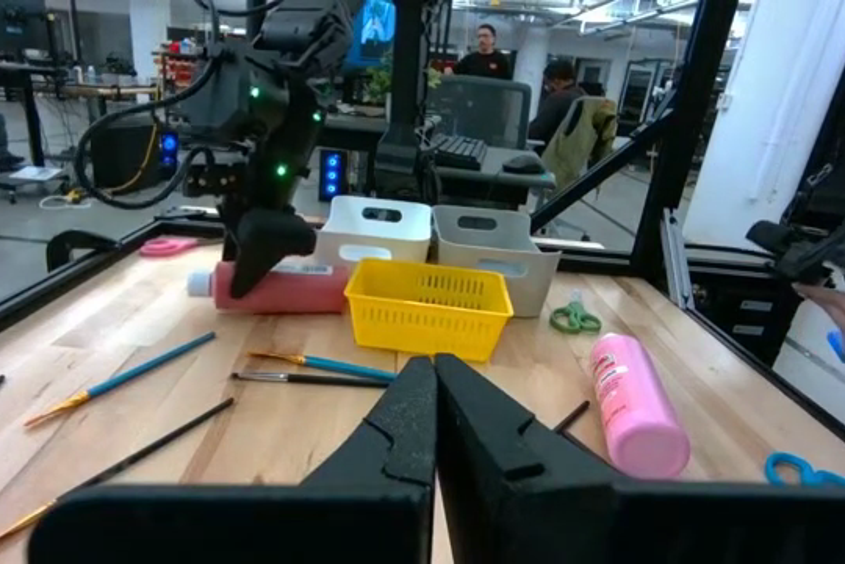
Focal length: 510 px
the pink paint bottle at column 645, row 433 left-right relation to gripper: Right
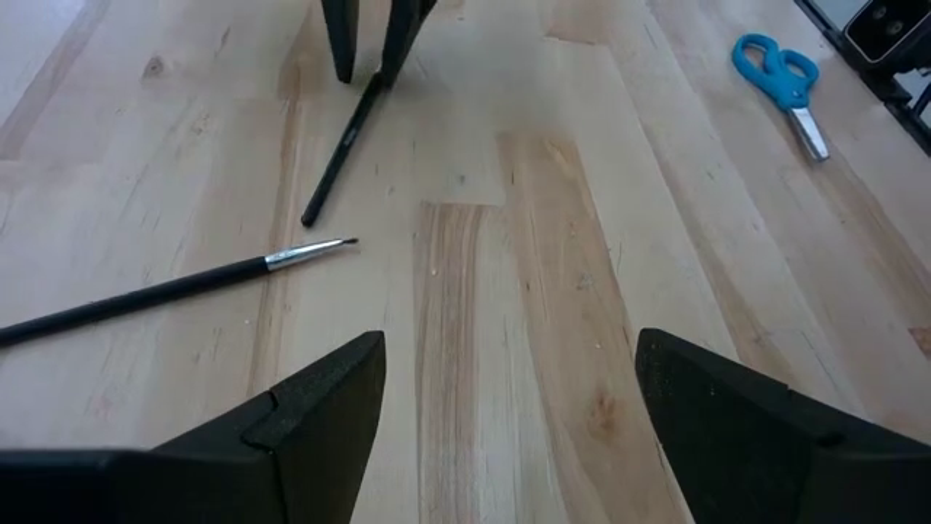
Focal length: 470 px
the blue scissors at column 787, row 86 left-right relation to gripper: Right
